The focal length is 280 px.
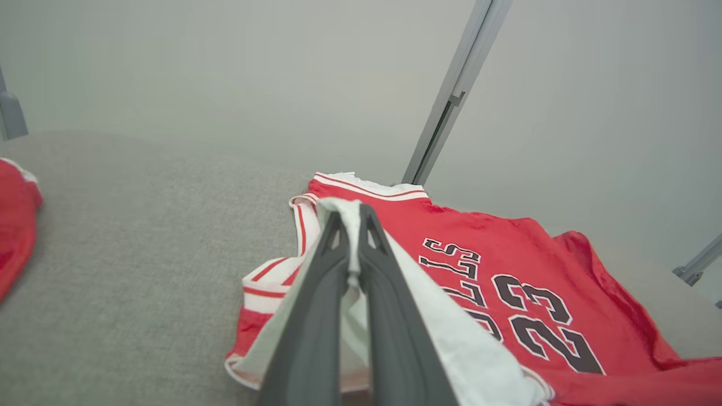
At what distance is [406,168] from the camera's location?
0.72 metres

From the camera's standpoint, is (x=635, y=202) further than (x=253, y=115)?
Yes

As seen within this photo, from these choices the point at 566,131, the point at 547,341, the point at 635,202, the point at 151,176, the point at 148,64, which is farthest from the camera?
the point at 635,202

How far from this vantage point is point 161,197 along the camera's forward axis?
0.27m

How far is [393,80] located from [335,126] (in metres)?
0.17

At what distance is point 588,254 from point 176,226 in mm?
487

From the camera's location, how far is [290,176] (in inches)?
14.64

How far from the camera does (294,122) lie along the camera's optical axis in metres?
0.65

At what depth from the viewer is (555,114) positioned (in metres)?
0.65

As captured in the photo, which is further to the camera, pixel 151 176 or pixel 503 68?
pixel 503 68

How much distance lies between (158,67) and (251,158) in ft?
0.88

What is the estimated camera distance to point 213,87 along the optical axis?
60.4 centimetres

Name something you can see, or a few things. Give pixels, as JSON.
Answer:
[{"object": "white sleeve", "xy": [452, 338]}]

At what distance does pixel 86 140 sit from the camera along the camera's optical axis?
32.9cm

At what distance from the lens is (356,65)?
59.1 centimetres

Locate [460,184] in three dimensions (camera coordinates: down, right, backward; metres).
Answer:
(-0.032, 0.276, -0.753)

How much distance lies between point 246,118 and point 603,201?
1001 mm

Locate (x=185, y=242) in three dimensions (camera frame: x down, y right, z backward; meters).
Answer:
(0.038, -0.142, -0.224)
